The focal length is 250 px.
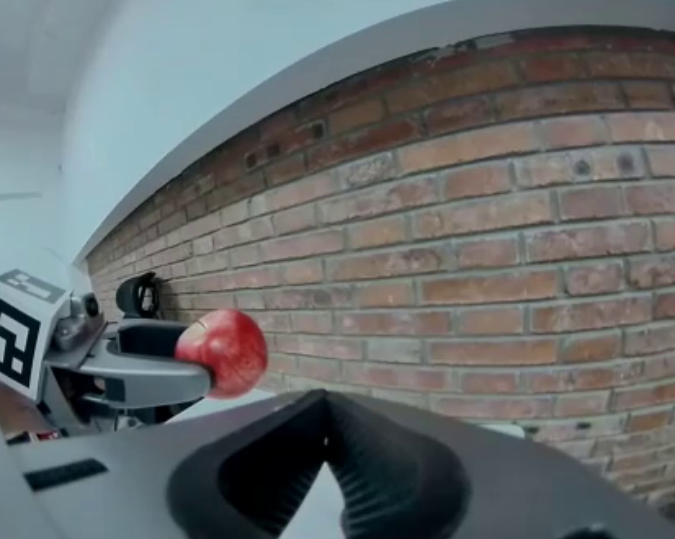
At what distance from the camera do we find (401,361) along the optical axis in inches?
17.93

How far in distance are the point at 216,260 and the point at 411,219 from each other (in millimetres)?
539

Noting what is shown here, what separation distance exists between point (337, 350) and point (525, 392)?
37.9 centimetres

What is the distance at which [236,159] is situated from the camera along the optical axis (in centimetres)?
57.4

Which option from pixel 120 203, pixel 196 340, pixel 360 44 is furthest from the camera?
pixel 120 203

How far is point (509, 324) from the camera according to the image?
0.356 metres

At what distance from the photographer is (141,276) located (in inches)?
28.80

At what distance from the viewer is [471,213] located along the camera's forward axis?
36.4 centimetres

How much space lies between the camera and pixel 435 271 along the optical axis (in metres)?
0.405

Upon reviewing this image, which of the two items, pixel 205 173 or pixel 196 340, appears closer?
pixel 196 340

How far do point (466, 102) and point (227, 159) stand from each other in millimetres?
556

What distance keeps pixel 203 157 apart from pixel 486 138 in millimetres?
699

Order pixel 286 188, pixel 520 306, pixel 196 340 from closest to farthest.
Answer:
pixel 196 340
pixel 520 306
pixel 286 188

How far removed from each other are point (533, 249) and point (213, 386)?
0.450m

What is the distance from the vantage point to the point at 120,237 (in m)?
1.042

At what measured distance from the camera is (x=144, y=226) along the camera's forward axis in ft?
2.853

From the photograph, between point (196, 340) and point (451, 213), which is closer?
point (196, 340)

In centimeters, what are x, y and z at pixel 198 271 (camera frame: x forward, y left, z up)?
(71.6, 43.5, -0.6)

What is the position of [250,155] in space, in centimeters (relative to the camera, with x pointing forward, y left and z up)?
(55.1, 20.9, 27.5)

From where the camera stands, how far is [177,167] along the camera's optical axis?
58.5 cm

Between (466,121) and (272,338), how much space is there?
623mm

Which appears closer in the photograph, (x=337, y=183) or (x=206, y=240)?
(x=337, y=183)

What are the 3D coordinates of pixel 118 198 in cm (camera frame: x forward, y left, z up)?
(67.5, 75.7, 25.0)
